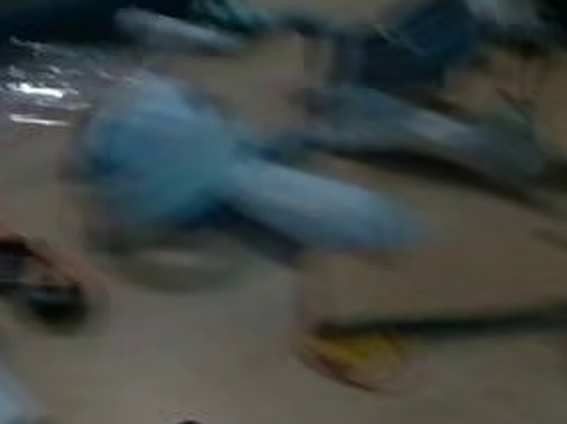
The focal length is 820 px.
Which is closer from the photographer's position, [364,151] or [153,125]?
[153,125]

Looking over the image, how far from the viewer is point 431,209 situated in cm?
36.3

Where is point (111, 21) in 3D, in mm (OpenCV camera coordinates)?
(-105, -117, 540)

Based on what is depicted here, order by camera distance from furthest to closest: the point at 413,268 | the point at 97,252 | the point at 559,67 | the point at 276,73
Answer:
the point at 276,73 → the point at 559,67 → the point at 97,252 → the point at 413,268

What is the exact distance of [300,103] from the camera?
1.408 feet

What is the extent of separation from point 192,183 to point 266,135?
70 mm

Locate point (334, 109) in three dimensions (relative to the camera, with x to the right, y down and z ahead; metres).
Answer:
(0.026, -0.049, 0.403)

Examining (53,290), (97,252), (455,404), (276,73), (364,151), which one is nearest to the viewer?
(455,404)

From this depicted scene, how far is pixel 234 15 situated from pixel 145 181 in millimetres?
219

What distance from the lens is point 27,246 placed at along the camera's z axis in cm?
36.9

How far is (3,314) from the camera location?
13.45 inches

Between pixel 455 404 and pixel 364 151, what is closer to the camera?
pixel 455 404

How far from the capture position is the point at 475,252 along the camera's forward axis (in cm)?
31.8

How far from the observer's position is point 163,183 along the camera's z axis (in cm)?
34.7

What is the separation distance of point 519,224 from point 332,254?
0.09 metres

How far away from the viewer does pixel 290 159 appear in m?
0.41

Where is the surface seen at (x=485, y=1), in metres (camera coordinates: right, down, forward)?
(0.117, -0.121, 0.477)

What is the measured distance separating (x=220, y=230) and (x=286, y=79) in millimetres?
142

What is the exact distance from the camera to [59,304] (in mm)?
334

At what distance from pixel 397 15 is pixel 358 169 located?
0.12 metres

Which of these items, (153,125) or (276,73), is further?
(276,73)

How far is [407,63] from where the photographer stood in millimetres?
442

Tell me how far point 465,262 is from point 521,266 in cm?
2.2
